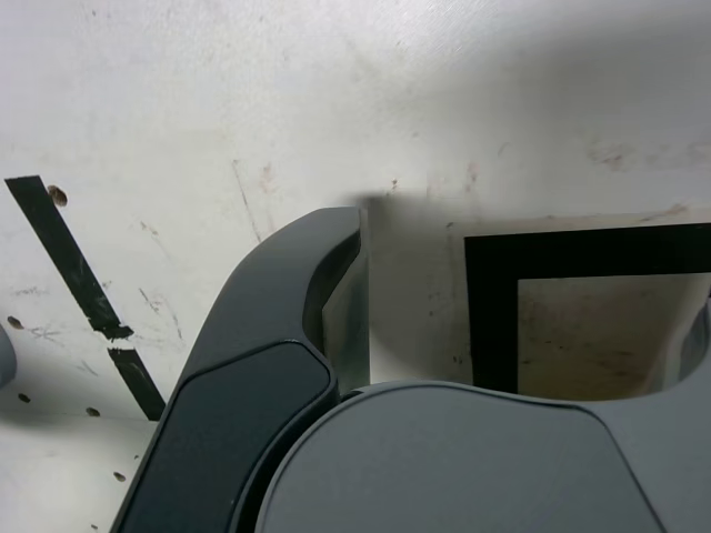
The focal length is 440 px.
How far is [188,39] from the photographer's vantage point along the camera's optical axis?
0.439 feet

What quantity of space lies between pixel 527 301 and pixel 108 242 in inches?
6.84

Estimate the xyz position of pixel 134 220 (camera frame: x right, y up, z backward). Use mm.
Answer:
(-89, 19, -178)

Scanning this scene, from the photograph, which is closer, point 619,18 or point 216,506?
point 216,506

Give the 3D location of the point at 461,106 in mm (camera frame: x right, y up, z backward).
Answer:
(32, 47, -125)

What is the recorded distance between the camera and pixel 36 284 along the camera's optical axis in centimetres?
21.5

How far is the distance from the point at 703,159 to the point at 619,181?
20 mm

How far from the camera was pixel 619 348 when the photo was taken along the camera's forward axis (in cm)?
15.5

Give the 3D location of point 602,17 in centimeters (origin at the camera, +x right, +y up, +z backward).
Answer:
(6.2, 6.2, -10.7)

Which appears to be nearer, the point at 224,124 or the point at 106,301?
the point at 224,124

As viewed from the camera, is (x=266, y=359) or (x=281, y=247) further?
(x=281, y=247)

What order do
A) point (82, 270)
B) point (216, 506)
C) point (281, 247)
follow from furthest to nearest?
point (82, 270) > point (281, 247) > point (216, 506)

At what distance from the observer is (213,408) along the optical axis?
67mm

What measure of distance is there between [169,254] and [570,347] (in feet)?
0.536

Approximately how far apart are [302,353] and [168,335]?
0.528ft

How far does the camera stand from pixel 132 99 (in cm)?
15.0

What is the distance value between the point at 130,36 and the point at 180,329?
0.125 m

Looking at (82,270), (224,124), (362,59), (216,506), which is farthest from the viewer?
(82,270)

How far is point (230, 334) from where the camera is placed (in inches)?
3.11

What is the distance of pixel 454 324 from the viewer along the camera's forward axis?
0.546ft

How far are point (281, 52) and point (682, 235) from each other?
0.133 meters

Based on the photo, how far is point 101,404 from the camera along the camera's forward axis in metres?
0.261

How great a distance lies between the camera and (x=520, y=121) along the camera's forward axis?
12.4 cm
